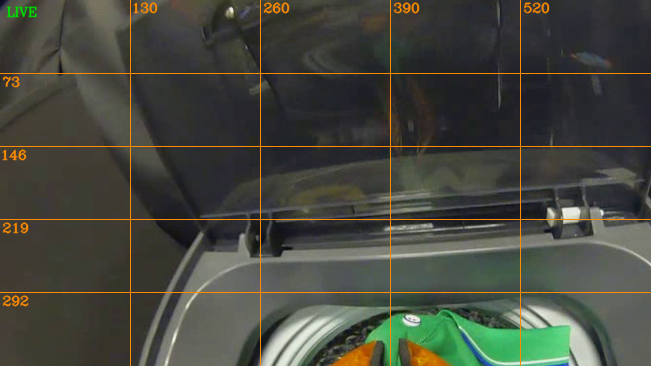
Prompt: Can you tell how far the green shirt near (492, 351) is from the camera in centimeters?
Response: 12.4 cm

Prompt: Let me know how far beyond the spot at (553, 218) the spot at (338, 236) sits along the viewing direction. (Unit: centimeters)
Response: 6.0 cm

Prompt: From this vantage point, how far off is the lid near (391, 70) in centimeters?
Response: 15.9 cm

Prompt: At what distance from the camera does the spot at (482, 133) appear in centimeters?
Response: 16.3 cm

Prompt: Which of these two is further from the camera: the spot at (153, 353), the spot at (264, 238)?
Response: the spot at (264, 238)

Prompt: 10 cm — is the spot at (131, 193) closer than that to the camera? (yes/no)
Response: no

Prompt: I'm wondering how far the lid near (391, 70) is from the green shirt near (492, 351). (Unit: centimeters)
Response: 17.9 cm

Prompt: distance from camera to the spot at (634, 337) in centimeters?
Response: 10.0 cm

